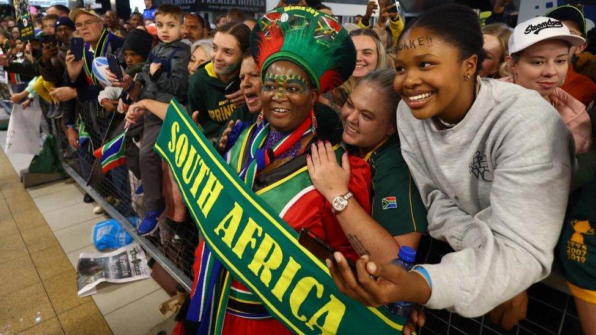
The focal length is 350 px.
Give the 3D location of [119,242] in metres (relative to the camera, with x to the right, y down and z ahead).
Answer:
(-1.48, 0.62, 2.88)

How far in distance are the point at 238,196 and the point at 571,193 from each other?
92 cm

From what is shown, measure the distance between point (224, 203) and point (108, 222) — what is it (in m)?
2.30

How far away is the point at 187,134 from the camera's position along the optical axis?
1.41 meters

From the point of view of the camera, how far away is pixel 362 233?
97cm

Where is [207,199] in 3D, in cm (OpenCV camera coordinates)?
(-33, 12, 129)

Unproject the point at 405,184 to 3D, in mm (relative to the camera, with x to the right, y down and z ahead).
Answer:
(325, 53, 1051)

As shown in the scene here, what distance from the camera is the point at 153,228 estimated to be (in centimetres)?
225

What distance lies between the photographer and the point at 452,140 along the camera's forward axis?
0.90 meters

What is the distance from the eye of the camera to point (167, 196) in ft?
6.74

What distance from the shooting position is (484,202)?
0.89 meters

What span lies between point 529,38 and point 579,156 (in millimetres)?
899

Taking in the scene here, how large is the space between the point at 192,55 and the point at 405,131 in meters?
1.77

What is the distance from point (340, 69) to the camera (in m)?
1.18

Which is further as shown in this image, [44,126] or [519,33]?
[44,126]

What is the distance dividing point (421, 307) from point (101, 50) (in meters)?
3.09

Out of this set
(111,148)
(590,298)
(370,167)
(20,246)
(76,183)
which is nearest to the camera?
(590,298)

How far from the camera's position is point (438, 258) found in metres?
1.13

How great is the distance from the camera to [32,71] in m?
4.07

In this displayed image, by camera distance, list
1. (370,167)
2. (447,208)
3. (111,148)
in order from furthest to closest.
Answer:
(111,148) > (370,167) > (447,208)

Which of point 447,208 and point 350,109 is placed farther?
point 350,109

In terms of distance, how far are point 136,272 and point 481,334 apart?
2.37m

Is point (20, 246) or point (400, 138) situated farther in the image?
point (20, 246)
